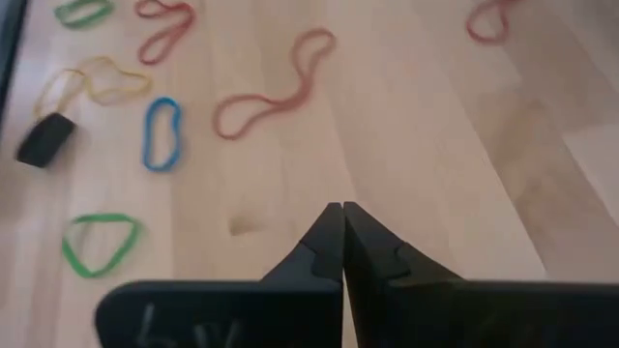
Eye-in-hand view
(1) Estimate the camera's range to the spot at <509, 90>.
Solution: Around 228 millimeters.
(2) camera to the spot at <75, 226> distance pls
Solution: Around 256 millimeters.
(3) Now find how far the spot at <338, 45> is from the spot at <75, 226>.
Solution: Around 267 millimeters.
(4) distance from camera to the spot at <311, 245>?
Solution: Around 74 millimeters.
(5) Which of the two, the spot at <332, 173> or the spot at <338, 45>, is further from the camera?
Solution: The spot at <338, 45>.
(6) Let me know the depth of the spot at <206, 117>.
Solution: Around 273 millimeters.
